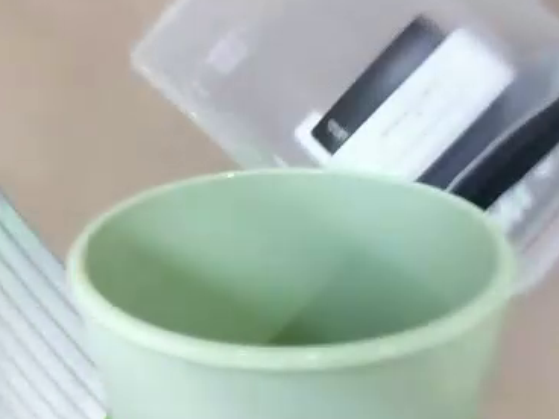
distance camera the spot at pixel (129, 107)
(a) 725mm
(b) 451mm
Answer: (b) 451mm
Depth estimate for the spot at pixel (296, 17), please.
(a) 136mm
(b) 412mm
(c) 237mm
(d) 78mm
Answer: (b) 412mm
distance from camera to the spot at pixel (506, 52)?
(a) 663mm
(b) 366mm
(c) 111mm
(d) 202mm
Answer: (b) 366mm
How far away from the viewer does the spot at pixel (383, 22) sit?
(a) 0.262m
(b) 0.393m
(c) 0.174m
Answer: (b) 0.393m
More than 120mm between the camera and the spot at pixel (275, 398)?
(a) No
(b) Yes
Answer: (a) No
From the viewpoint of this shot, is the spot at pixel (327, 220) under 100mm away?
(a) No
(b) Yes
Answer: (a) No
